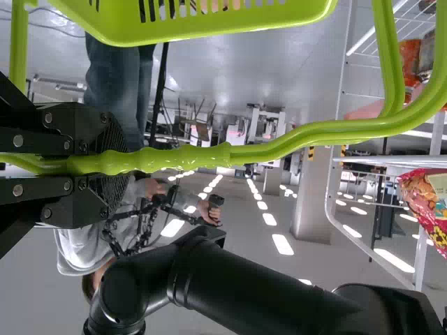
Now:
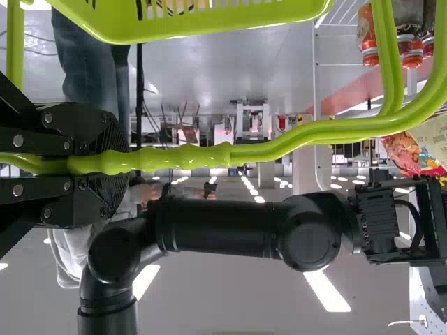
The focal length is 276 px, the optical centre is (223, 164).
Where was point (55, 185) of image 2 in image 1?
on the gripper
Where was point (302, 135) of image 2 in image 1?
moved
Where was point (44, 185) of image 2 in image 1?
on the gripper
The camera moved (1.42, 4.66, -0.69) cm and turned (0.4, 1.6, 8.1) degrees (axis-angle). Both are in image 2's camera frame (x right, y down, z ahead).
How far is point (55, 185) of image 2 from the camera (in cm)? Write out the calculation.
Match in image 1: it moves with the camera, so can't triangulate
Estimated depth ≈ 14.2 cm
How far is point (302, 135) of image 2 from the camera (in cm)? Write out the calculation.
Match in image 1: it moved, so can't triangulate
Estimated depth ≈ 18.9 cm
